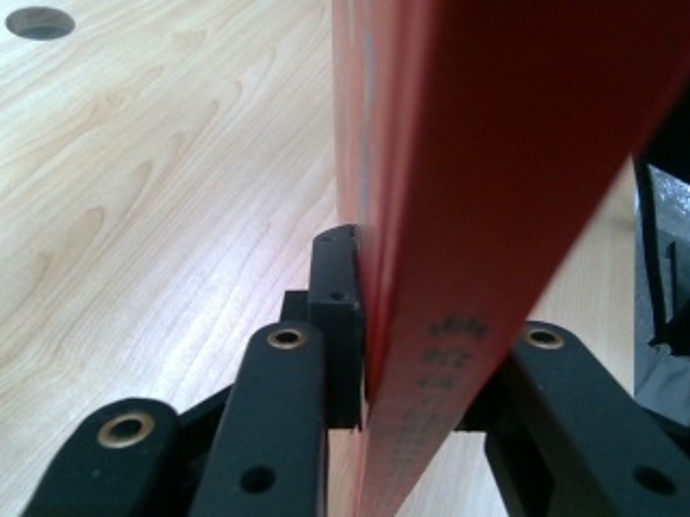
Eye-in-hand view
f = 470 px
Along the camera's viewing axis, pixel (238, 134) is 35 cm out.
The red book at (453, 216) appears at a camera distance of 4 cm.
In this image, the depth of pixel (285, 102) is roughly 39 cm.
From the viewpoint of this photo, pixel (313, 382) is 6 cm away.
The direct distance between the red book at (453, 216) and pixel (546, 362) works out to 4 cm.
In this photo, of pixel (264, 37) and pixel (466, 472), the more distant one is pixel (264, 37).
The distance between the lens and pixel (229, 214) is 31 cm.
